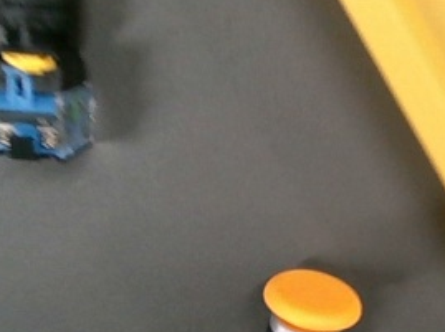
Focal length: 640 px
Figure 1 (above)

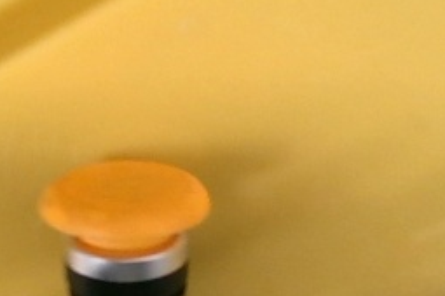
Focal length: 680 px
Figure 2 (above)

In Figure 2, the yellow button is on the left.
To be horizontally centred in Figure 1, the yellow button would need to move left.
